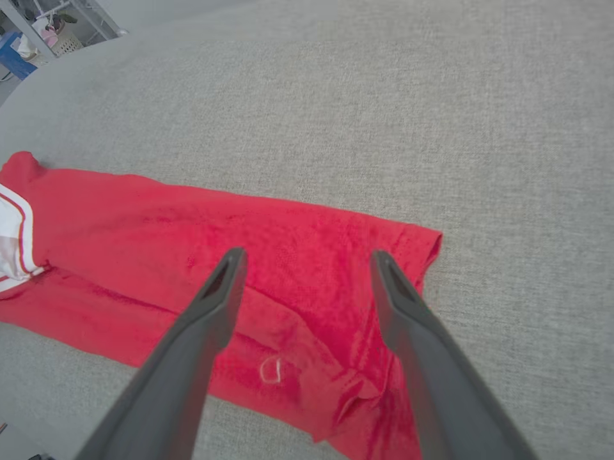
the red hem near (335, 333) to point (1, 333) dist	33.6 cm
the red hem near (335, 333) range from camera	16.9 cm
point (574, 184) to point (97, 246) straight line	31.9 cm
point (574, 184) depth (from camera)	16.7 cm
